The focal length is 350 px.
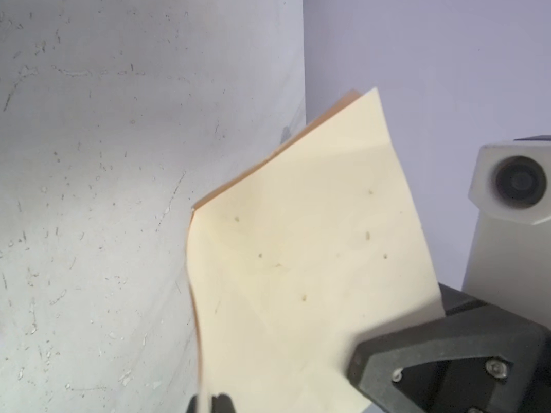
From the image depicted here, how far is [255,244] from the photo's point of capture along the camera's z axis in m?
0.113

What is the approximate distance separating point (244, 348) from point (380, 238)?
62 millimetres

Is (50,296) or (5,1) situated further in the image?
(50,296)

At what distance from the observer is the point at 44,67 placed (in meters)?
0.156

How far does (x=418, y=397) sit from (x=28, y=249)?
195 mm

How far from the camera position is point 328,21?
1.852 ft

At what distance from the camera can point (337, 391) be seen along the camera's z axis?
140mm

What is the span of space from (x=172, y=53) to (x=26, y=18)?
0.366 ft

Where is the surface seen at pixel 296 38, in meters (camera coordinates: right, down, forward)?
(0.024, -0.218, 0.504)

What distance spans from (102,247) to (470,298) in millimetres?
193

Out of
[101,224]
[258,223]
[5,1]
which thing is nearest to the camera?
[258,223]

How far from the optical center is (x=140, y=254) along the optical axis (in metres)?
0.225

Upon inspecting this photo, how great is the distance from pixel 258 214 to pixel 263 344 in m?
0.042

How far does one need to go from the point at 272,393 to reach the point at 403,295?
0.062 m

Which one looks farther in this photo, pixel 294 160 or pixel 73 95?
pixel 73 95

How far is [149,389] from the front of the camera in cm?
24.0

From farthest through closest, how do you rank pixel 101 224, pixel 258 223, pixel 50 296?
pixel 101 224 → pixel 50 296 → pixel 258 223

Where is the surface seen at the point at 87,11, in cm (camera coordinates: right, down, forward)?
(-10.4, -10.1, 17.9)

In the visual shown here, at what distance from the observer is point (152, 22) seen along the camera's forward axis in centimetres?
22.7

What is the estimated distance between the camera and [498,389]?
157mm

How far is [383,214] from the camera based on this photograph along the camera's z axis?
0.133 meters

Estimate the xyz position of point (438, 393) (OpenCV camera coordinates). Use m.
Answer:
(0.071, 0.079, 0.169)

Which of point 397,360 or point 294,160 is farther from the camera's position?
point 397,360
